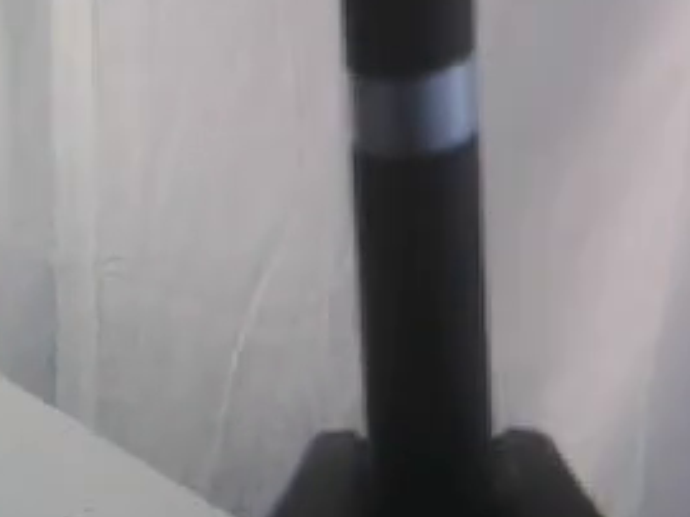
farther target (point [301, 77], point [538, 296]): Point [301, 77]
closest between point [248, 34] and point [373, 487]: Point [373, 487]
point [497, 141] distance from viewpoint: 71.2 centimetres
